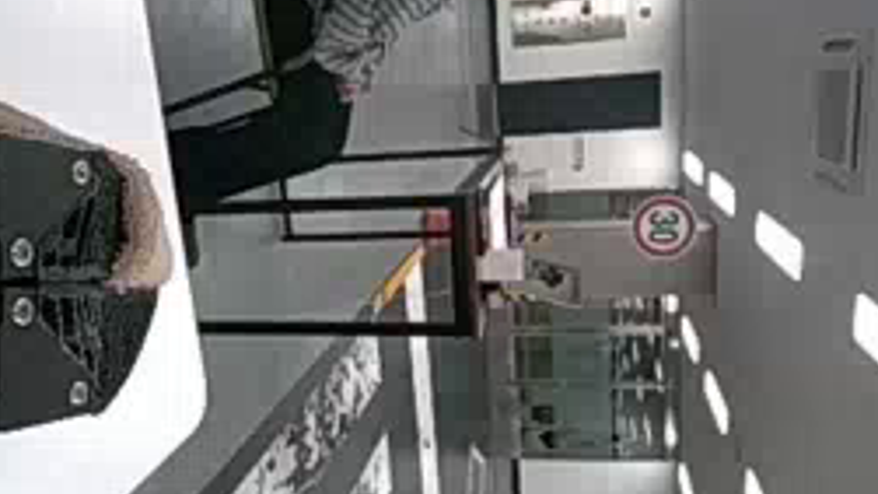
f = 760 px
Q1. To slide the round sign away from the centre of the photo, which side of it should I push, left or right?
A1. Left.

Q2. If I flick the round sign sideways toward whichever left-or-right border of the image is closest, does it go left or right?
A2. Right.

